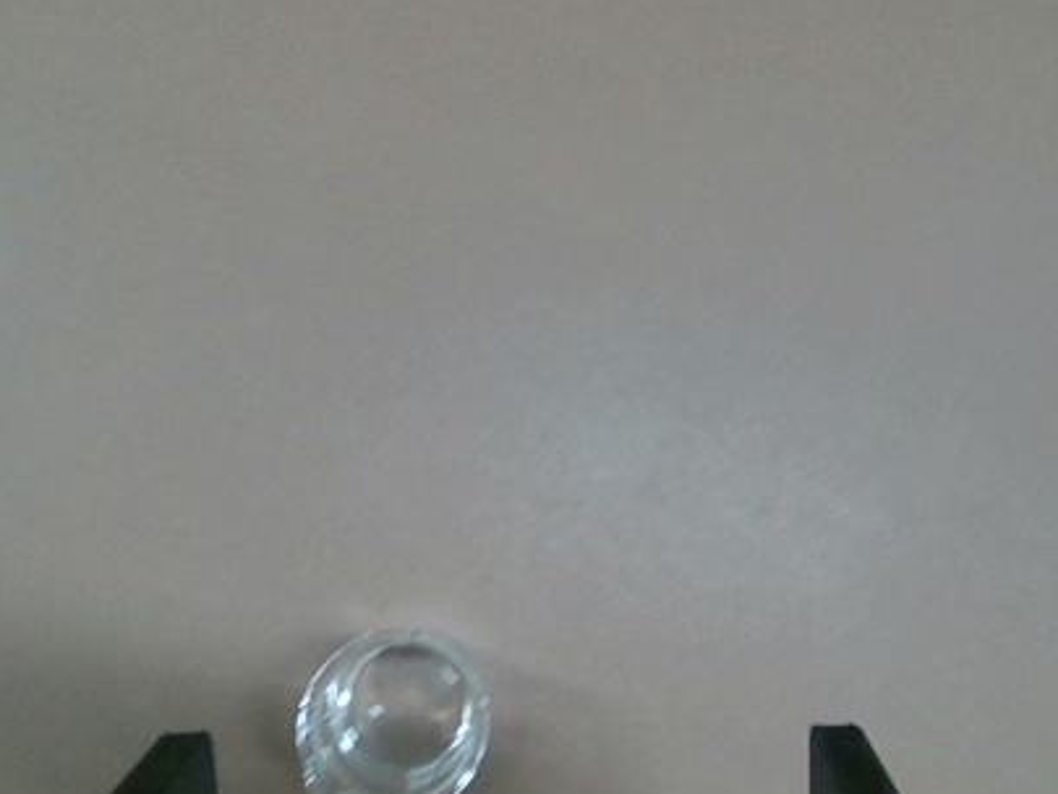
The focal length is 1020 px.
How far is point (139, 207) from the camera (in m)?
0.348
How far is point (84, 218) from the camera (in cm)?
34.5
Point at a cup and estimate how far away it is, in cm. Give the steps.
Position in the image: (393, 724)
Edge pixels: (293, 727), (489, 727)
Span in pixels = 489 - 293 = 196 px
Actual span: about 6.2 cm
Distance from the camera = focal length * actual span / span in pixels = 1020 * 6.2 / 196 = 32.3 cm
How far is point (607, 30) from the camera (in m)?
0.376
